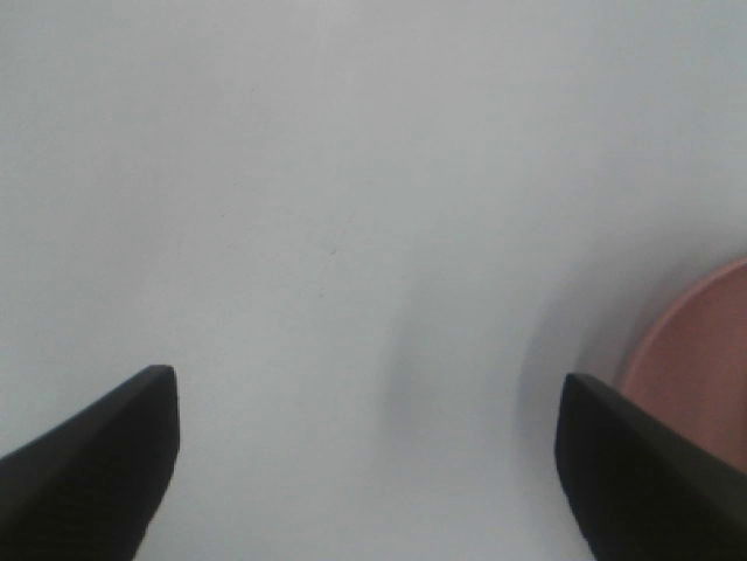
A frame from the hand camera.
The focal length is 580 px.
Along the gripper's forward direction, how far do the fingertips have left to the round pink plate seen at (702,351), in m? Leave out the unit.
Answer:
0.132
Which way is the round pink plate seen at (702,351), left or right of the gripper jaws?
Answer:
right
